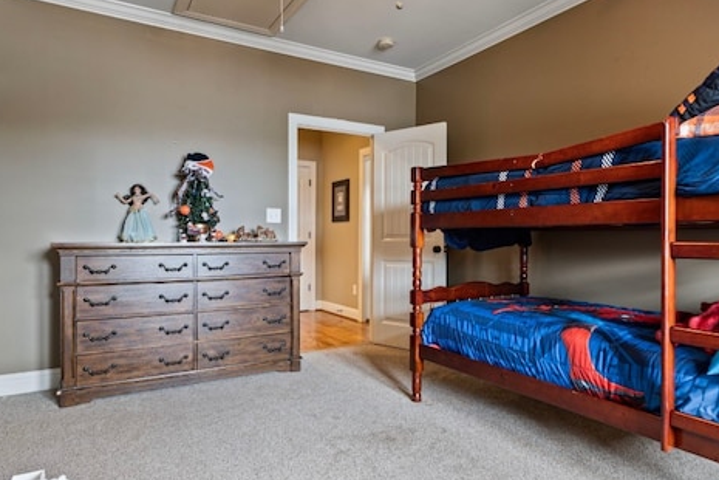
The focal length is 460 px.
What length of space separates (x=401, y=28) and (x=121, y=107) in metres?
2.15

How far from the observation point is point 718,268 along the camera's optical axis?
228cm

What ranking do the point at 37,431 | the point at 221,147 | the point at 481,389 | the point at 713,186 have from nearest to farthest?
the point at 713,186
the point at 37,431
the point at 481,389
the point at 221,147

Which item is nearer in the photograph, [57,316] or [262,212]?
[57,316]

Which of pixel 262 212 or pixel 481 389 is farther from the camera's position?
pixel 262 212

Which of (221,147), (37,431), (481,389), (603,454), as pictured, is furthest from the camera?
(221,147)

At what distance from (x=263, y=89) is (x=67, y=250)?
1.93m

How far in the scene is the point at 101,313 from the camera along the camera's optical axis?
2.89 m

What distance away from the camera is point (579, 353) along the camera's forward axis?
182 centimetres

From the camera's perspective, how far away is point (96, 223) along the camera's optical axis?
3.33 m

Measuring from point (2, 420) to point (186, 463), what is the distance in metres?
1.29

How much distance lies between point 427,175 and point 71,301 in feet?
7.26

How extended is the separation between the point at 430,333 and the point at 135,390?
6.17ft

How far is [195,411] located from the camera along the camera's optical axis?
105 inches

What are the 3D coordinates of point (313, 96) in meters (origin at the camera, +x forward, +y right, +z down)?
(4.11, -0.39, -1.25)

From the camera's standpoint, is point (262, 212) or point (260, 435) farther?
point (262, 212)

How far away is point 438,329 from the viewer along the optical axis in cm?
265

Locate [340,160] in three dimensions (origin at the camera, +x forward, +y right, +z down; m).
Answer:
(5.98, -0.22, -1.01)

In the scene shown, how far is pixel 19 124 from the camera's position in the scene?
313cm

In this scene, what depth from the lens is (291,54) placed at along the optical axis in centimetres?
400

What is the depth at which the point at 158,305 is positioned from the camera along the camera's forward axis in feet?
9.98

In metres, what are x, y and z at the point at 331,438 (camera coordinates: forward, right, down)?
(2.25, -0.13, 0.97)

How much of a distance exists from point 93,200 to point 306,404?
2.05 meters
